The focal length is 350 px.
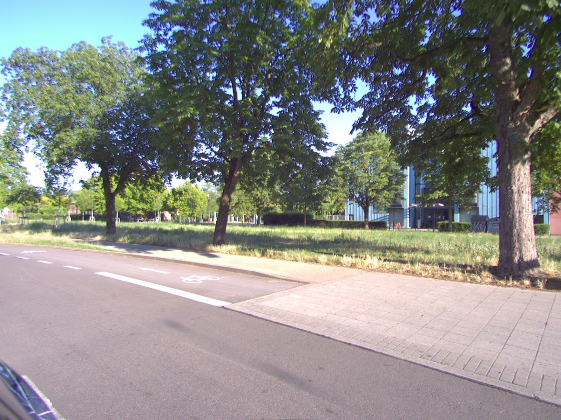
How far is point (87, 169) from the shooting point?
2005cm

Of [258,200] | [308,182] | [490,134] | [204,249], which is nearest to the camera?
[490,134]

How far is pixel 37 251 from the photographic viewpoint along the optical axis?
14.6 m

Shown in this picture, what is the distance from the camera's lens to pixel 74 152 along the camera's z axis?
63.9 ft

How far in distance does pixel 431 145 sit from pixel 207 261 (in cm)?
822

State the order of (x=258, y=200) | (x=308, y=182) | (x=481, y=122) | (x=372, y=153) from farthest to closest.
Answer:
(x=258, y=200), (x=372, y=153), (x=308, y=182), (x=481, y=122)

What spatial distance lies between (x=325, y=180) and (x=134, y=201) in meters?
64.6

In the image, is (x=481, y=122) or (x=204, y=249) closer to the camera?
(x=481, y=122)

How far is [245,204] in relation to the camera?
1830 inches

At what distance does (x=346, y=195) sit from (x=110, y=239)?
76.6ft

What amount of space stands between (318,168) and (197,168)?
4.86 meters

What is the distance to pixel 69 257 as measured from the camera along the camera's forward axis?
12.4m

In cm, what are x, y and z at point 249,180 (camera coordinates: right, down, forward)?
(-143, -135, 1652)

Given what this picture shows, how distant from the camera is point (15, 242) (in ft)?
58.8

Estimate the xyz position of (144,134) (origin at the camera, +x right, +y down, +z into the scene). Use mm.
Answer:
(-7340, -4001, 19315)

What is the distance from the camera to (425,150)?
12212 mm

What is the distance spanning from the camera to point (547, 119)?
22.4ft

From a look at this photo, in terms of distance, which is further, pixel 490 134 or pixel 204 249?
pixel 204 249

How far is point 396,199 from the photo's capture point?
34519 mm

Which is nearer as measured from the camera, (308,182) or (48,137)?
(308,182)

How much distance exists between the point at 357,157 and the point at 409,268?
1089 inches

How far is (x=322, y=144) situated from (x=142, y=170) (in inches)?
404

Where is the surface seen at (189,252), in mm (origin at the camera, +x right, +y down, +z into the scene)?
(-3199, 1473, 12453)
